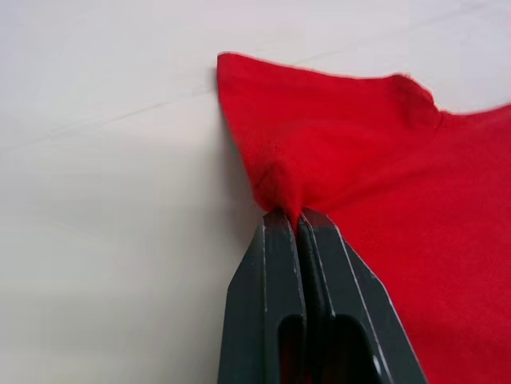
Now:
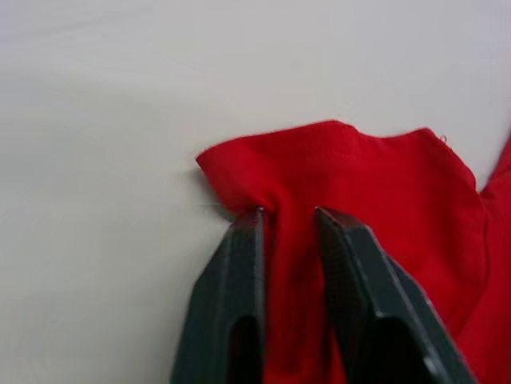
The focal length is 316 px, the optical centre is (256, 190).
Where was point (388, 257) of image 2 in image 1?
on the gripper
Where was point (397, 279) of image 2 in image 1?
on the gripper
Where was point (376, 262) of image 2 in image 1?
on the gripper
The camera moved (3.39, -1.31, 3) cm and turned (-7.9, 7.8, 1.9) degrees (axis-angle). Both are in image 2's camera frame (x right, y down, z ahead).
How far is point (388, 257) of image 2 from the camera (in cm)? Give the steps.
In image 1: it moves with the camera, so can't triangulate
Estimated depth ≈ 6.6 cm
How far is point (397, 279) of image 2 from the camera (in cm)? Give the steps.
In image 1: it moves with the camera, so can't triangulate
Estimated depth ≈ 6.1 cm
